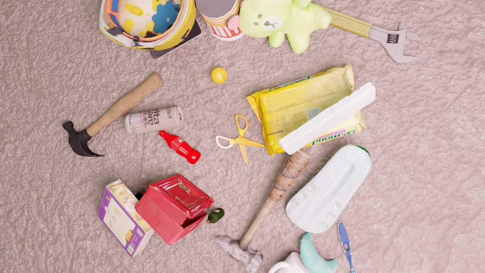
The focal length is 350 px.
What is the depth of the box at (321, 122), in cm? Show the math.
Opposite edges: (282, 149), (375, 88)
True size ~ 21.7 cm
Size in the image = sqrt((375 - 282)**2 + (149 - 88)**2) = 111 px
Depth = focal length * true size / size in the image = 350 * 21.7 / 111 = 68.4 cm
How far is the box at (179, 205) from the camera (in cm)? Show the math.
Opposite edges: (152, 227), (194, 185)
True size ~ 14.2 cm
Size in the image = sqrt((194 - 152)**2 + (227 - 185)**2) = 59 px
Depth = focal length * true size / size in the image = 350 * 14.2 / 59 = 84.2 cm
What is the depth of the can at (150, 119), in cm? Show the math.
Opposite edges: (125, 125), (182, 115)
True size ~ 14.5 cm
Size in the image = sqrt((182 - 125)**2 + (125 - 115)**2) = 58 px
Depth = focal length * true size / size in the image = 350 * 14.5 / 58 = 87.5 cm
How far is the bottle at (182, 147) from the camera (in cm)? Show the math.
Opposite edges: (160, 131), (198, 160)
True size ~ 12.1 cm
Size in the image = sqrt((198 - 160)**2 + (160 - 131)**2) = 48 px
Depth = focal length * true size / size in the image = 350 * 12.1 / 48 = 88.2 cm
